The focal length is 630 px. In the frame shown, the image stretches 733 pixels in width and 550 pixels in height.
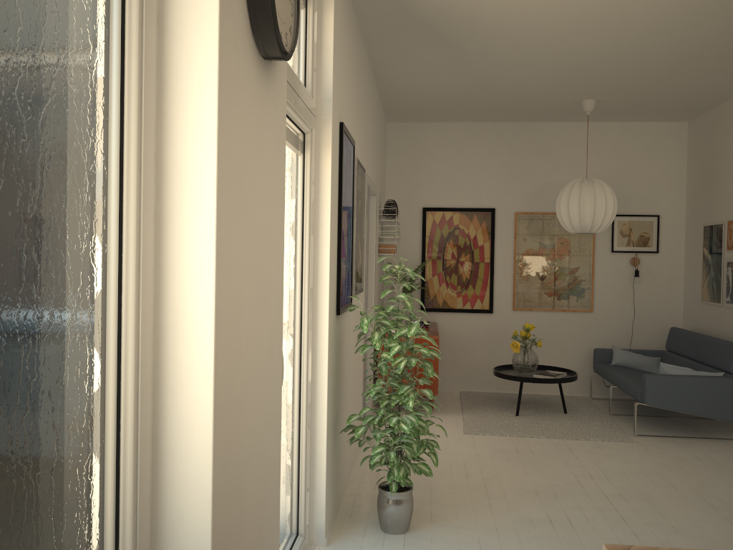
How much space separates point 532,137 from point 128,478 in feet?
20.3

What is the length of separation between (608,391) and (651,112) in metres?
2.90

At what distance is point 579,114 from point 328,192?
4.25m

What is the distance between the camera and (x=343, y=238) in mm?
3418

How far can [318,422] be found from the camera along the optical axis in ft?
10.1

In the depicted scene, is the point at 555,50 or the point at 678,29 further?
the point at 555,50

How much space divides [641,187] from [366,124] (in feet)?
11.7

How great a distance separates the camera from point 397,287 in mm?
6060

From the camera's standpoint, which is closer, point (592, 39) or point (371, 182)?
point (592, 39)

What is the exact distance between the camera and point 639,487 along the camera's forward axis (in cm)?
398

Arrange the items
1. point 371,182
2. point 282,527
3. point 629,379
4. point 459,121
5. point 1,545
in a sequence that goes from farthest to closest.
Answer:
point 459,121 > point 629,379 > point 371,182 > point 282,527 > point 1,545

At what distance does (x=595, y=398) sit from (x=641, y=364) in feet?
1.87

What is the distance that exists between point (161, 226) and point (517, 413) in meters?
4.86

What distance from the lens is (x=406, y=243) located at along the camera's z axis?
273 inches

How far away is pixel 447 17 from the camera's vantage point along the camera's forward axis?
3.92 metres

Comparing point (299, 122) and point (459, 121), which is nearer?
point (299, 122)

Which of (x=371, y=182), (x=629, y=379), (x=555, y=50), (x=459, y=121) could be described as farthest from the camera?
(x=459, y=121)

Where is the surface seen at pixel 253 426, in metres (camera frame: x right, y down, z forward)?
(-0.31, 0.43, 1.74)

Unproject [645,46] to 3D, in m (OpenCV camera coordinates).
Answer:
(1.92, -1.54, 4.37)

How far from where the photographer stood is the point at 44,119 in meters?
1.06

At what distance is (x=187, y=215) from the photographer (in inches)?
55.5

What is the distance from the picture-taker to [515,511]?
3.56 meters

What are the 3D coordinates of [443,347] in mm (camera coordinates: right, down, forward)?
(839, 843, 6922)
